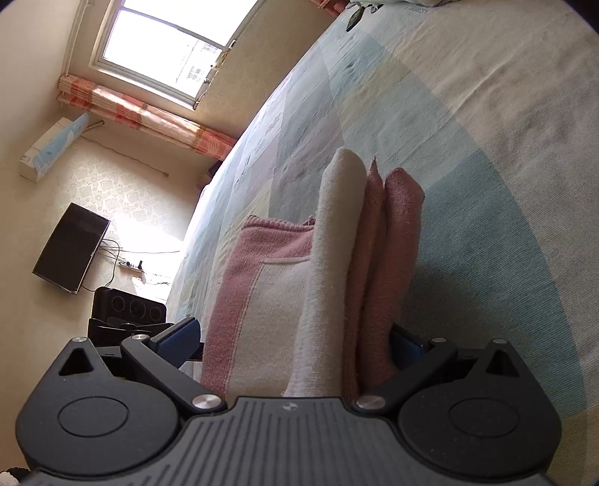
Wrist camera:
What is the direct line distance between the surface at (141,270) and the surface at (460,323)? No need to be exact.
238 centimetres.
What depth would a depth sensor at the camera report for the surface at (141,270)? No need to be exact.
211 centimetres.
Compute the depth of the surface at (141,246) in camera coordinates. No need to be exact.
226 centimetres.
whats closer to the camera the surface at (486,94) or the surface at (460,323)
The surface at (460,323).
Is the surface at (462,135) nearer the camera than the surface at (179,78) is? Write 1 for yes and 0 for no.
1
